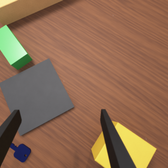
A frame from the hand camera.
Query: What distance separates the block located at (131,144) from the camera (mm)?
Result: 175
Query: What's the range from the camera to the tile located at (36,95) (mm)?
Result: 235
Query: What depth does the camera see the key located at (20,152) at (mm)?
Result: 216
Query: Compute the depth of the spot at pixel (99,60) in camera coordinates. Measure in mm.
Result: 260
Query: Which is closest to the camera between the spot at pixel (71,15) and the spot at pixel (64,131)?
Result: spot at pixel (64,131)
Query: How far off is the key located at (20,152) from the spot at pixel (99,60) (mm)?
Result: 216
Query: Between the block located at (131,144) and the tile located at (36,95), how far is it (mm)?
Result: 170
